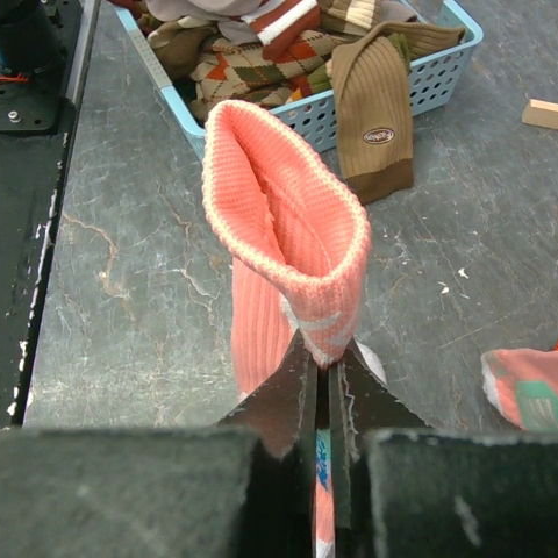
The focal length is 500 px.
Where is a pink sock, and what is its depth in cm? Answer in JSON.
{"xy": [287, 220], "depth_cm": 13.5}
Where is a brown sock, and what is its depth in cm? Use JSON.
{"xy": [369, 69], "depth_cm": 41.4}
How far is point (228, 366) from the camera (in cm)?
38.7
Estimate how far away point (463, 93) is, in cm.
54.9
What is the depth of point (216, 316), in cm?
40.5
